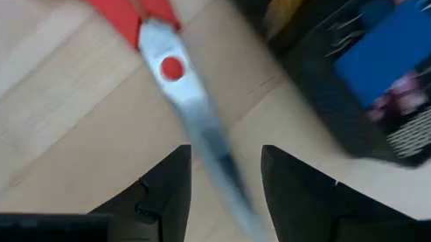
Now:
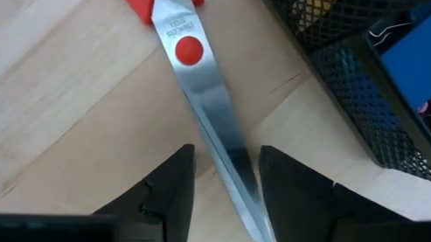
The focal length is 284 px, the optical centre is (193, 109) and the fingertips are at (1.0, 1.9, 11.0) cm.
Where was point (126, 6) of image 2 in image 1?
[115, 33]
